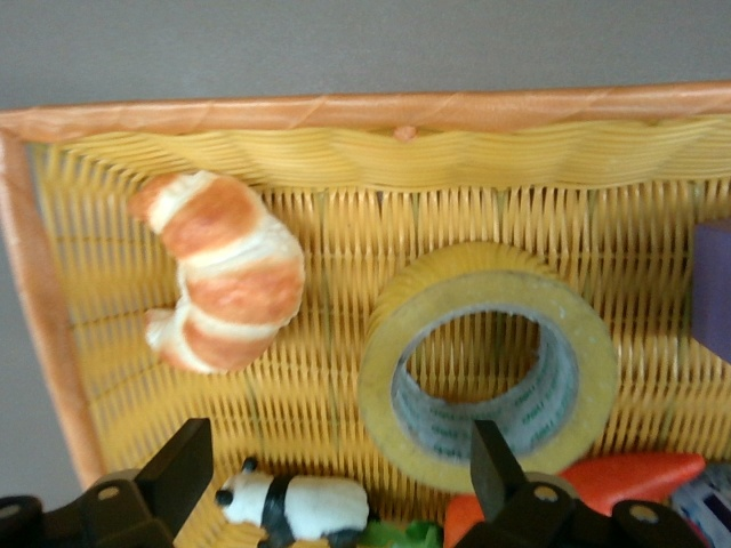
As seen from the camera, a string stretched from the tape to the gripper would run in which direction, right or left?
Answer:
left
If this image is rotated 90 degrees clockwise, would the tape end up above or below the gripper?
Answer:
below
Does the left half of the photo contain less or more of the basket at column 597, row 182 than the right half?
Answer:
less
